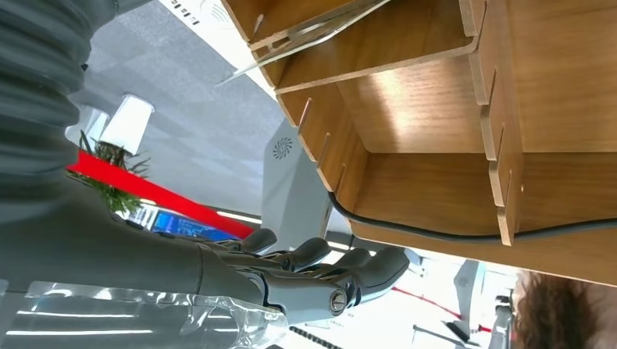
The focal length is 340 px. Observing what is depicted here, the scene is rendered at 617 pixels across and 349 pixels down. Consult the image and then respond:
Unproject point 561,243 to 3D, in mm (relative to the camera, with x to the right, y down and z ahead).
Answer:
(121, 33, 161)

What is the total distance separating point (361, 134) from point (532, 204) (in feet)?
0.35

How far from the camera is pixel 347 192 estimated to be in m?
0.22

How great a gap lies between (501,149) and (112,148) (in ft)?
9.73

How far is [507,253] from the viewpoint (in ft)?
0.56

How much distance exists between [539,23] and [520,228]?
9.6 cm

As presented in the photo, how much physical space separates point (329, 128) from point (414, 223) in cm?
7.7

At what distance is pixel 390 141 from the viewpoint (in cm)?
22.5

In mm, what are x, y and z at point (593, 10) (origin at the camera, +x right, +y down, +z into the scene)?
(102, -59, 123)

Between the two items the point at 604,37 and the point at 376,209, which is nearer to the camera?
the point at 604,37

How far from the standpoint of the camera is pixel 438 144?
0.21 m

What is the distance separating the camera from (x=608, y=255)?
15.1 centimetres

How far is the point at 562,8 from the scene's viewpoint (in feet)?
0.41

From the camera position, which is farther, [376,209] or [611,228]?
[376,209]

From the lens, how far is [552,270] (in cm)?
15.9

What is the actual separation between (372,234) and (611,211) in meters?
0.12

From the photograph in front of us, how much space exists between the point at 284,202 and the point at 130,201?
83.55 inches

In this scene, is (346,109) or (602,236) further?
(346,109)

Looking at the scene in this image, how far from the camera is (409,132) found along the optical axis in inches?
8.30

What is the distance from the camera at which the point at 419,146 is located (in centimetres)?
21.7

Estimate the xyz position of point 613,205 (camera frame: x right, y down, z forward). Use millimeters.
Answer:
(141, 14, 157)
